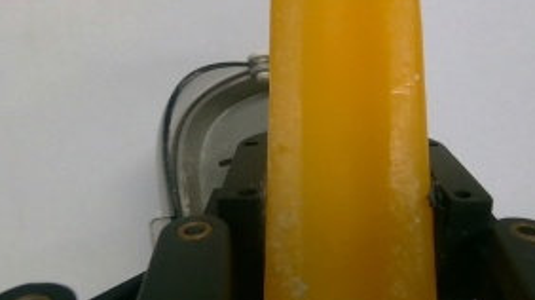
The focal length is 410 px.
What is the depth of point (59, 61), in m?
0.18
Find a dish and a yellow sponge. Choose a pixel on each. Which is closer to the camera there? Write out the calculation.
Dish: pixel (207, 139), depth ≈ 15.8 cm
Yellow sponge: pixel (346, 139), depth ≈ 8.3 cm
Comparison: 8.3 < 15.8
Closer: yellow sponge
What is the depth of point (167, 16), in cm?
19.3
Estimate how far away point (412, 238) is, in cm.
7.9
